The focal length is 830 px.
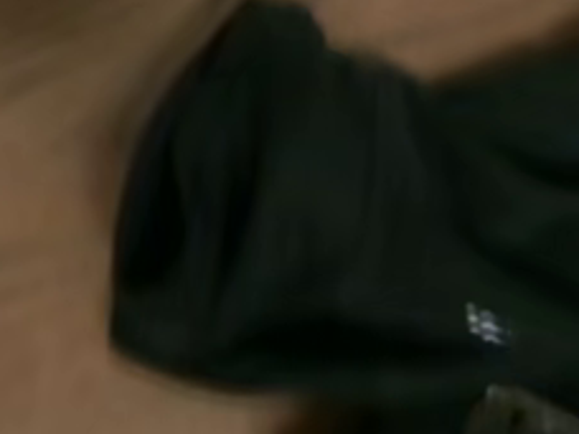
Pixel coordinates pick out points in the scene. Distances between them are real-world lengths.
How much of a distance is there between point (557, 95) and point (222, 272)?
147 millimetres

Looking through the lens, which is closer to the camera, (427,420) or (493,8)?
(427,420)

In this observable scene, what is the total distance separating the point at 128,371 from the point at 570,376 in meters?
0.161

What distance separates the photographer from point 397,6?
351mm

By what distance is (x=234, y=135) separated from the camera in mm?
334

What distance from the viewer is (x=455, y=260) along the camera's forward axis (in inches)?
13.06

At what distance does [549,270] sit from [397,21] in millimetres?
112

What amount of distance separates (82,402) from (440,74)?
0.193m

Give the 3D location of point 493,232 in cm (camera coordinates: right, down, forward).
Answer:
(7.4, 0.5, 33.6)

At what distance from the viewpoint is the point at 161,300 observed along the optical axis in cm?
32.8

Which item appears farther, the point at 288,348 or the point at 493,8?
the point at 493,8

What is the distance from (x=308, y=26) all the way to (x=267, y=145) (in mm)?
56

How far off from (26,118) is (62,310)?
0.275 ft

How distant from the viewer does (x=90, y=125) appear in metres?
0.340

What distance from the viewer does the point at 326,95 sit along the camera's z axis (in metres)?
0.333

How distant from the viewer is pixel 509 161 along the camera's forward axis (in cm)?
34.3

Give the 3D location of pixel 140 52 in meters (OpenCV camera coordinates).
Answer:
(-0.063, -0.070, 0.345)

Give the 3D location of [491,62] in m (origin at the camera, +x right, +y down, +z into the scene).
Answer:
(0.078, -0.062, 0.348)

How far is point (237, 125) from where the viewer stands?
0.335 metres

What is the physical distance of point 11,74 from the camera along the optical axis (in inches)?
13.45
